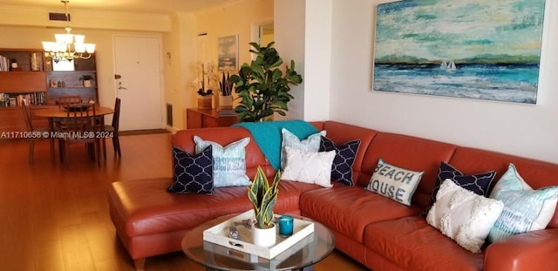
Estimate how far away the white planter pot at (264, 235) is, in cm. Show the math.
Opposite edges: (252, 235), (276, 235)
True span ≈ 11.5 cm
Span in the image = 276 - 252 = 24 px
Focal length ≈ 440 px
Depth = focal length · true span / span in the image = 440 · 11.5 / 24 = 210.8 cm
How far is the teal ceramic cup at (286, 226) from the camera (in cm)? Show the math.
Opposite edges: (285, 214), (285, 236)
True span ≈ 10.9 cm
Span in the image = 236 - 214 = 22 px
Depth = focal length · true span / span in the image = 440 · 10.9 / 22 = 218.0 cm
